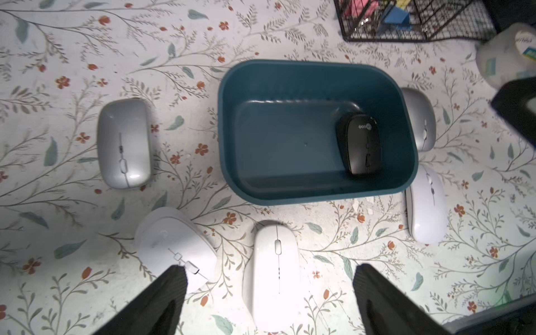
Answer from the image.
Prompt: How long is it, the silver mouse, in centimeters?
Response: 10.6

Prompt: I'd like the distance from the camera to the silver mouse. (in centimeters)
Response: 22.0

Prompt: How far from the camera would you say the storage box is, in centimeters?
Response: 26.7

